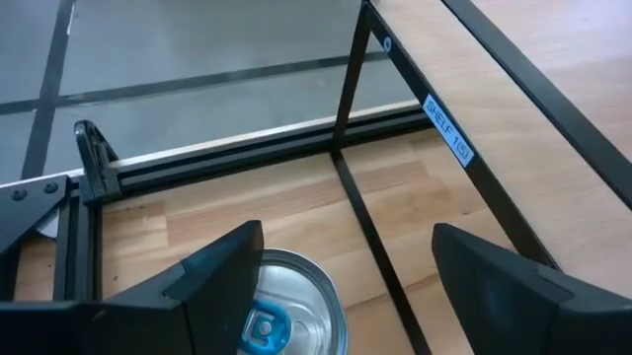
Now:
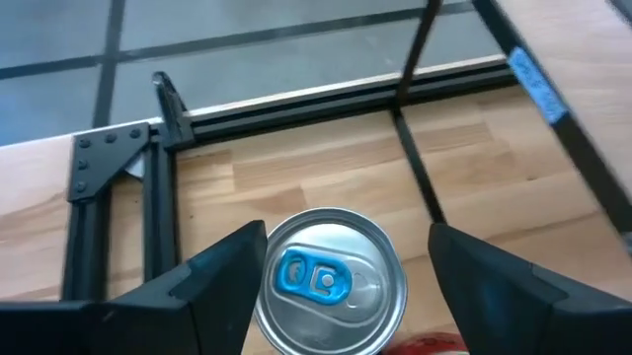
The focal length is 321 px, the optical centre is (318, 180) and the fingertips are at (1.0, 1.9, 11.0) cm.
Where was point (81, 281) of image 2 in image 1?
out of view
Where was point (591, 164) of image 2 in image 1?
[501, 205]
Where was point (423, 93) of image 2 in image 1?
[359, 134]
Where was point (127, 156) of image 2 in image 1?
[40, 213]
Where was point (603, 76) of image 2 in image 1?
[502, 122]
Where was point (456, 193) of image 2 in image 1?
[398, 232]
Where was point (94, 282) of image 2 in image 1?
out of view
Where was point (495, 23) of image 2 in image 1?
[407, 72]
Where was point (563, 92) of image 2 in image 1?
[470, 137]
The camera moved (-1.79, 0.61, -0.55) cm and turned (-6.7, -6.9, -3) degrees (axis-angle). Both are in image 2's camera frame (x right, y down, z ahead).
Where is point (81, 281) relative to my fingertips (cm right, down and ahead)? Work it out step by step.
Match in image 1: out of view, so can't triangulate
Depth by eye ~ 22.2 cm
Right of the camera ~ -16.7 cm
Down from the camera ~ 7.1 cm
From the fingertips = (right, down, depth) - fingertips = (-16.7, 7.1, 22.2) - (1.0, 1.9, 11.0) = (-17.7, 5.2, 11.2) cm
Would the fingertips close on that exact spot? no
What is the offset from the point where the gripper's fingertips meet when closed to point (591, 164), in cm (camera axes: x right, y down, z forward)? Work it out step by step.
Match in image 1: (501, 205)
Lens distortion: small
Without the rotation = (501, 205) rotated by (6.7, 6.9, 3) degrees = (555, 179)
Shift in x = 555 - 591 = -36 px
Pixels from centre = 555 - 318 = 237 px
Depth = (focal length * move right - pixels from centre * move ahead) / shift = (321 * (-1.79) - 237 * (-0.55)) / (-36) = (-574.59 - (-130.35)) / (-36) = -444.24 / (-36) = 12.3 cm
Right of the camera ~ 10.6 cm
Down from the camera ~ -0.6 cm
From the fingertips = (right, down, depth) - fingertips = (10.6, -0.6, 12.3) - (1.0, 1.9, 11.0) = (9.6, -2.5, 1.3) cm
Would the fingertips close on that exact spot? no
